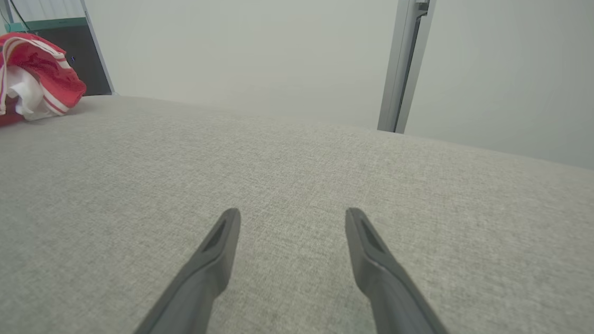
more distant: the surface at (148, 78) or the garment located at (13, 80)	The surface at (148, 78).
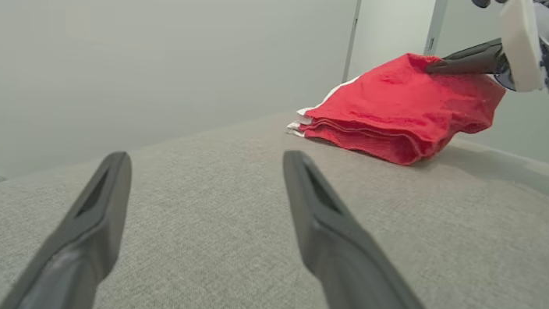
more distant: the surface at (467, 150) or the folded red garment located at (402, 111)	The surface at (467, 150).
